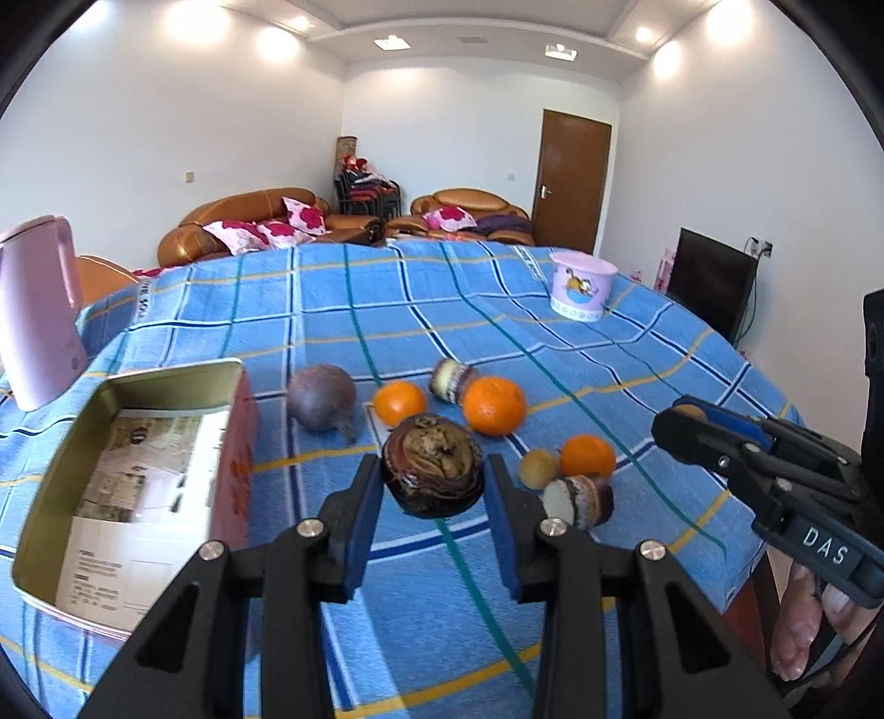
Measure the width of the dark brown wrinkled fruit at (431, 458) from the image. Around 3.4 centimeters.
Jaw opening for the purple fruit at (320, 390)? Around 4.6 centimeters.
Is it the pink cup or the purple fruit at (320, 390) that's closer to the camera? The purple fruit.
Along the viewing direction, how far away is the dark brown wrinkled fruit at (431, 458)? Around 11.1 centimeters.
